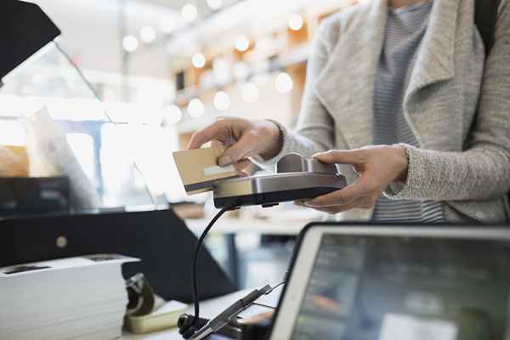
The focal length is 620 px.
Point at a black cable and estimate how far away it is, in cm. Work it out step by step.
Pixel: (197, 254)
Edges: (192, 325), (232, 202)
Span in pixels = √((232 - 192)² + (325 - 202)²) = 129 px
True span ≈ 15.9 cm
Depth = focal length · true span / span in pixels = 620 · 15.9 / 129 = 76.4 cm
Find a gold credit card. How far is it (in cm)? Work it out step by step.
Pixel: (201, 168)
Edges: (177, 167), (238, 172)
Span in pixels = √((238 - 177)² + (172 - 167)²) = 61 px
True span ≈ 8.1 cm
Depth = focal length · true span / span in pixels = 620 · 8.1 / 61 = 82.3 cm
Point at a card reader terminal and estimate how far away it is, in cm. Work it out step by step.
Pixel: (280, 184)
Edges: (214, 195), (340, 173)
Span in pixels = √((340 - 214)² + (195 - 173)²) = 128 px
True span ≈ 15.7 cm
Depth = focal length · true span / span in pixels = 620 · 15.7 / 128 = 76.0 cm
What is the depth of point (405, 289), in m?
0.572
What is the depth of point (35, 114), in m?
0.977
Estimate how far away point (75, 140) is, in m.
0.987
